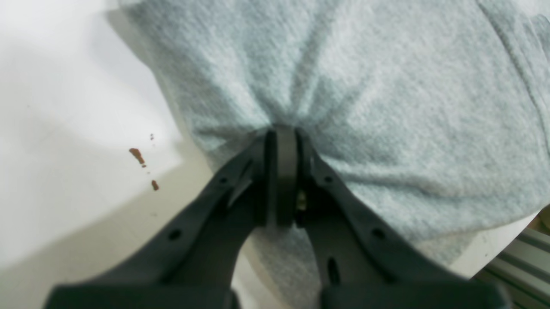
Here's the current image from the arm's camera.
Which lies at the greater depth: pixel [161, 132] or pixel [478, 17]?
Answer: pixel [478, 17]
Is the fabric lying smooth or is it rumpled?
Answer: Rumpled, with creases
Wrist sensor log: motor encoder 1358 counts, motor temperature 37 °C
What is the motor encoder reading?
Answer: The motor encoder reads 1358 counts.
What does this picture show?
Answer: A dark gripper is pressed against a rumpled grey-blue cloth lying on a white surface that has a few small brown marks.
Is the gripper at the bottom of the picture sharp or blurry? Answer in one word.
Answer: Blurry
